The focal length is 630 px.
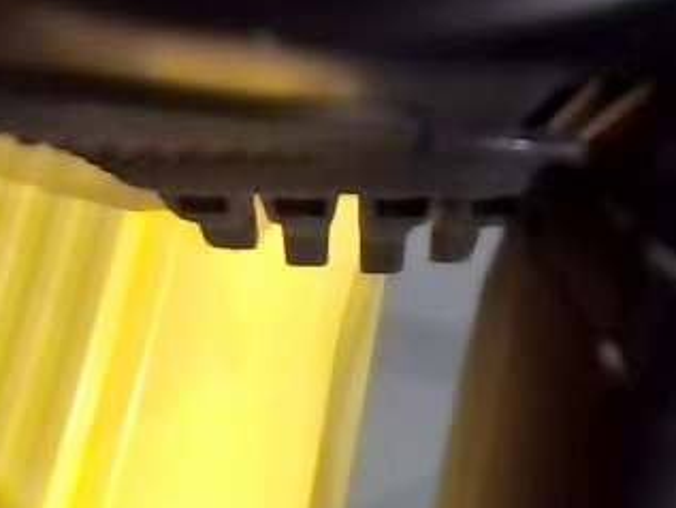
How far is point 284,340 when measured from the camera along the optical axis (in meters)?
0.239

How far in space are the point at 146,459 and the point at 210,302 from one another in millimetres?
45

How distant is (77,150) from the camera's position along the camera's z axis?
0.209ft

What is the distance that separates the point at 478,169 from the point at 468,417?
0.027 metres

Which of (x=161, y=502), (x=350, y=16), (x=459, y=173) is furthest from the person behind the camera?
(x=161, y=502)

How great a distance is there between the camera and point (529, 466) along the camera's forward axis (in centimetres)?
5.8

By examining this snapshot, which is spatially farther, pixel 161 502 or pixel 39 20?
pixel 161 502

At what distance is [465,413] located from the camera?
7.0cm

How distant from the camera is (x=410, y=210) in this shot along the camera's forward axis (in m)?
0.100

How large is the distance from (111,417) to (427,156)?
10.6cm

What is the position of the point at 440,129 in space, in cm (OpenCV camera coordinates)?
(0.9, -1.1, 5.6)

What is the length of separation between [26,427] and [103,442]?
1.6 centimetres

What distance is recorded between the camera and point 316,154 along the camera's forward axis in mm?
64

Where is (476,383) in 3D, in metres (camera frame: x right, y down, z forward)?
(0.015, 0.014, 0.068)

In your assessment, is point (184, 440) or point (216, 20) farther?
point (184, 440)

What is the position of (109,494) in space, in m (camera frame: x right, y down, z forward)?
(-0.051, 0.054, 0.139)

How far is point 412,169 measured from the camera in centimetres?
6.8

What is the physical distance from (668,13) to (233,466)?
0.193m

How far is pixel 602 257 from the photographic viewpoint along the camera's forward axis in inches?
2.08

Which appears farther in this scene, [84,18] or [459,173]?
[459,173]

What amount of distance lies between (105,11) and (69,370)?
0.342 ft

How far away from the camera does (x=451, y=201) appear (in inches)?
3.54

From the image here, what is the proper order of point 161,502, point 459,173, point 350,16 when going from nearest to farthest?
point 350,16, point 459,173, point 161,502
